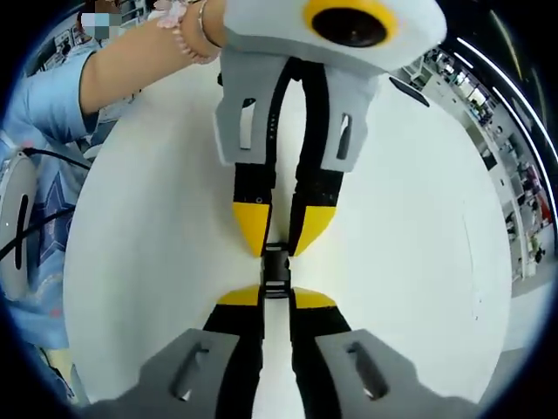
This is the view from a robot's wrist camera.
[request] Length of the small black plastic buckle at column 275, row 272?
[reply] Estimated 1.6 inches.
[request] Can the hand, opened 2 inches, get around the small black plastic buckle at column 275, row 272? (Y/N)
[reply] Y.
